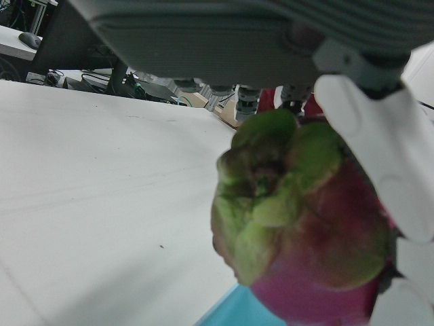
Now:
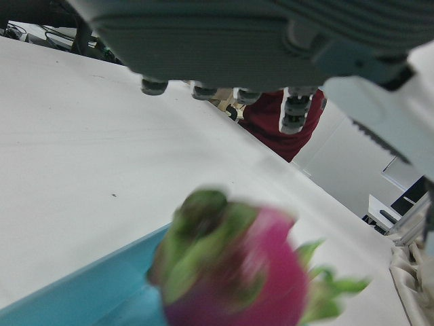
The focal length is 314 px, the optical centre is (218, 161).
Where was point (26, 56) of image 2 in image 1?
[69, 103]
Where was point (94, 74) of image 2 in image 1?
[129, 114]
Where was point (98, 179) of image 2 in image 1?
[146, 230]
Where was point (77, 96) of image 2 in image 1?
[117, 141]
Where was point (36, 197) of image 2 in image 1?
[94, 257]
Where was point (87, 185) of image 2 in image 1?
[136, 237]
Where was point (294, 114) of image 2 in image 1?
moved
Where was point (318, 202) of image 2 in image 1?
hidden
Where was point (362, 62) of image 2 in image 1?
on the gripper
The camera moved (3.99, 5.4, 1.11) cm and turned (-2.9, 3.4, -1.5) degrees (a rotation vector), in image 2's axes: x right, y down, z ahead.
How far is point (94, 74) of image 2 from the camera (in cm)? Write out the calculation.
Same point in image 1: (129, 114)
Lens distortion: small
Corrected for the turn = (129, 114) rotated by (2.9, -3.4, 1.5) degrees = (109, 94)
Shift in y = 94 - 74 = 20 px
Pixels from centre = 94 - 161 = -67 px
Depth = (focal length * move down - pixels from centre * move ahead) / shift = (314 * 5.4 - (-67) * 1.11) / 20 = (1695.6 - (-74.37)) / 20 = 1769.97 / 20 = 88.5 cm
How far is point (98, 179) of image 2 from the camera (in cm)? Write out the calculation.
Same point in image 1: (146, 230)
Lens distortion: small
Corrected for the turn = (146, 230) rotated by (2.9, -3.4, 1.5) degrees = (125, 212)
Shift in y = 212 - 179 = 33 px
Pixels from centre = 212 - 161 = 51 px
Depth = (focal length * move down - pixels from centre * move ahead) / shift = (314 * 5.4 - 51 * 1.11) / 33 = (1695.6 - 56.61) / 33 = 1638.99 / 33 = 49.7 cm
